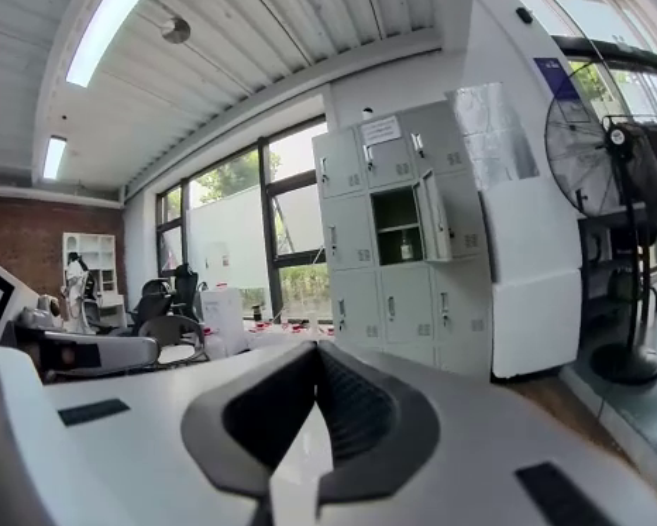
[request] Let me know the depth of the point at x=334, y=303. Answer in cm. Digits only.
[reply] 129
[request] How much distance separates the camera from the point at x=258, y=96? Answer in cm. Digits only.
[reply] 180
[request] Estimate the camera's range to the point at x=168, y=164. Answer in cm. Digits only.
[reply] 254
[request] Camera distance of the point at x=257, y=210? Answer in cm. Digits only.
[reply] 241
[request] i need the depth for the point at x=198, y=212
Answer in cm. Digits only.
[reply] 288
